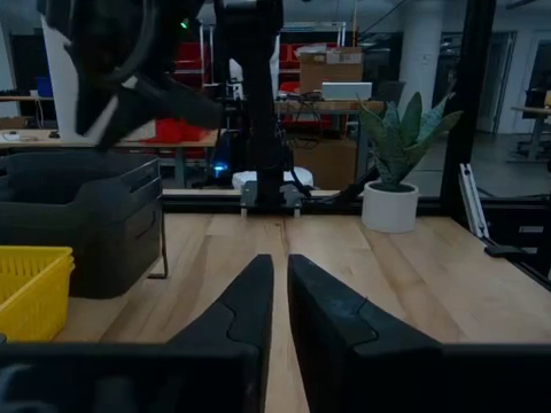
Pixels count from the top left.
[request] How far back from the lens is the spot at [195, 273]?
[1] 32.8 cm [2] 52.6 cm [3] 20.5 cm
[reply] [2] 52.6 cm
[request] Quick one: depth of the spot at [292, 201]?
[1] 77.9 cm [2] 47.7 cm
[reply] [1] 77.9 cm
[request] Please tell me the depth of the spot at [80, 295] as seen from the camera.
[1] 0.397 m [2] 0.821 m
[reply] [1] 0.397 m
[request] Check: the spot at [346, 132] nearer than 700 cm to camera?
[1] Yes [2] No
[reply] [1] Yes
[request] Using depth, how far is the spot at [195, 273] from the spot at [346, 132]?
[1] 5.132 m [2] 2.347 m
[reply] [2] 2.347 m
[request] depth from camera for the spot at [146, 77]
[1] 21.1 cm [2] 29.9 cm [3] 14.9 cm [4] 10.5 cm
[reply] [2] 29.9 cm
